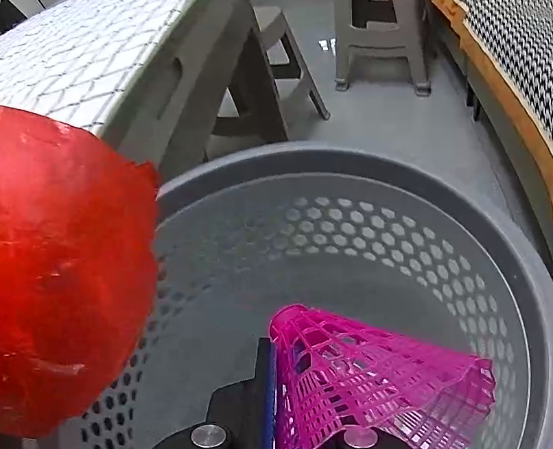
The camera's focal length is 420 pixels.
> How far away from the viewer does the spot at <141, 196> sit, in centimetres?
approximately 14.0 cm
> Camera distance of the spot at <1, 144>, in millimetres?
approximately 103 mm
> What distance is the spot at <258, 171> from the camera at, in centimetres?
approximately 26.2 cm
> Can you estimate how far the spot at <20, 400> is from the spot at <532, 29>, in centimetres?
approximately 112.8 cm
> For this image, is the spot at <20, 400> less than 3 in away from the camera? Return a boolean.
false
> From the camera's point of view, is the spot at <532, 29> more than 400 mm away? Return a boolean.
true
